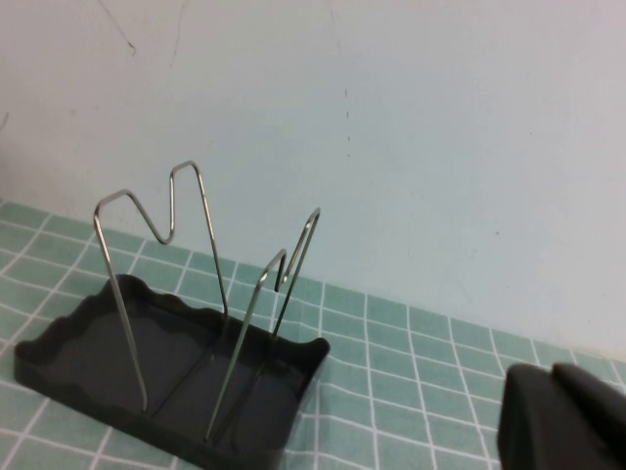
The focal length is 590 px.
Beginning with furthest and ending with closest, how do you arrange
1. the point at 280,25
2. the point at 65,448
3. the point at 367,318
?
the point at 367,318, the point at 280,25, the point at 65,448

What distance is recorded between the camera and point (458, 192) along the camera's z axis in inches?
23.59

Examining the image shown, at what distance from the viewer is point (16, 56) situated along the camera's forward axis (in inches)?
21.76

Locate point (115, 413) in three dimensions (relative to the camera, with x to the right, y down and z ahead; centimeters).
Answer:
(-13.2, 11.1, 40.2)

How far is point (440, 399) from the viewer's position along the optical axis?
0.536 m

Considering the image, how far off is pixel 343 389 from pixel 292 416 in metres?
0.082

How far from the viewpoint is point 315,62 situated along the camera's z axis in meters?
0.542

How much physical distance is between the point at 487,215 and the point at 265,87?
0.258 m

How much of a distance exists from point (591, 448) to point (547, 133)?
0.534 metres

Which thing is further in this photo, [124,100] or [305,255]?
[305,255]

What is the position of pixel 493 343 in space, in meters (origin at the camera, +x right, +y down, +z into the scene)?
(0.198, 0.103, 0.648)

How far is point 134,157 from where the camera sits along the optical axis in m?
0.596

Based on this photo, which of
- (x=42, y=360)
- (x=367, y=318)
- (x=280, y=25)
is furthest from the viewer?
(x=367, y=318)

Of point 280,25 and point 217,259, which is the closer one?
point 280,25

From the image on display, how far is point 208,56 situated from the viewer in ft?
1.785

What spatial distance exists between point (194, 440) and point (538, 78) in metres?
0.424

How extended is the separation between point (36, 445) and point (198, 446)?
3.96 inches

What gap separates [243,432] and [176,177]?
0.917ft

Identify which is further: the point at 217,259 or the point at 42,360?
the point at 217,259

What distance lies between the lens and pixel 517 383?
0.109 meters

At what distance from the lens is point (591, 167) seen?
22.88 inches

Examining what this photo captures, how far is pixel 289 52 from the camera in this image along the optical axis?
53.9 cm

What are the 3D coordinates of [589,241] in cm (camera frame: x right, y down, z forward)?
(28.8, -0.7, 62.1)
